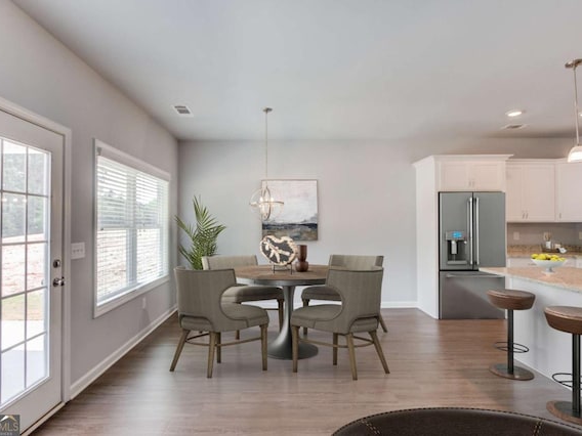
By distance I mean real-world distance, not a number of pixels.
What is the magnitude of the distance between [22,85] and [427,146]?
515 centimetres

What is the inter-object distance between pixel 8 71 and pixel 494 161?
537 cm

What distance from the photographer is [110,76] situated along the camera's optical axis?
319 centimetres

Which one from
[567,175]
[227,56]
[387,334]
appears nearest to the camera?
[227,56]

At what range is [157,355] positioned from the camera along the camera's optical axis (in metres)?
3.60

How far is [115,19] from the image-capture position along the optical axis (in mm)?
2307

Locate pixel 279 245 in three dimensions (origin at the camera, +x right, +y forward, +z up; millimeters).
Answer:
(-121, 3739, -275)

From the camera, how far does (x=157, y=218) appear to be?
488 cm

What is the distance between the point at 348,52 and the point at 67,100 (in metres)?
2.12

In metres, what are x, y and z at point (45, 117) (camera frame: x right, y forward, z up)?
(-1.61, 2.39, 0.66)

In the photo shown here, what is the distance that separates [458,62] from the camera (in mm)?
3010

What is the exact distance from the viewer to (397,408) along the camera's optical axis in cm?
251

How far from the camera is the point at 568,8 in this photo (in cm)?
226

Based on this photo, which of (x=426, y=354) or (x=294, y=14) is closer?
(x=294, y=14)

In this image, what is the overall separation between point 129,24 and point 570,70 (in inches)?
137

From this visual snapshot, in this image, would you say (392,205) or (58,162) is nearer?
(58,162)

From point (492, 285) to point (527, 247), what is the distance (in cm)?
117

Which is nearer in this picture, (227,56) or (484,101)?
(227,56)

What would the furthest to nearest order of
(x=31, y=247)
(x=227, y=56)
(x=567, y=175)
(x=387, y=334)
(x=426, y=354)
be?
(x=567, y=175) > (x=387, y=334) > (x=426, y=354) > (x=227, y=56) > (x=31, y=247)

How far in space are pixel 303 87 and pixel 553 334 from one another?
3023 mm

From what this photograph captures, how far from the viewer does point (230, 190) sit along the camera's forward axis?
224 inches

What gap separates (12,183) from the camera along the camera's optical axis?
209 centimetres

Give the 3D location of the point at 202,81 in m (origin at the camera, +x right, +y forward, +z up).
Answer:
(-0.81, 3.34, 1.24)
